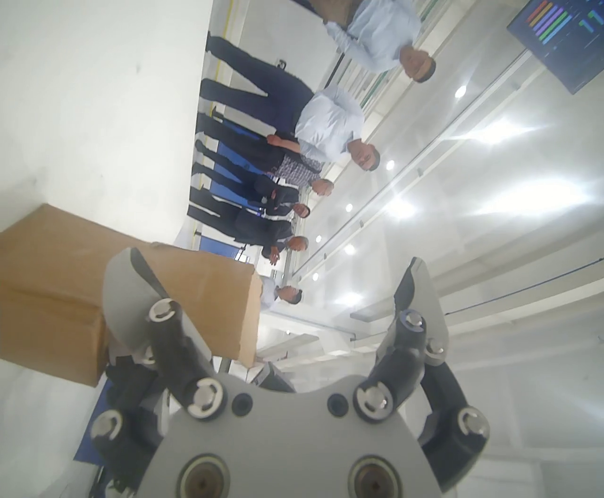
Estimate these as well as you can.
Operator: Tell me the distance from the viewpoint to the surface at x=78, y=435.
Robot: 0.34 m.
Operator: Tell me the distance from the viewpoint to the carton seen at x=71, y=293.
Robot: 0.12 m.
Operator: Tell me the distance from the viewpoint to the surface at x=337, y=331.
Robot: 5.73 m.
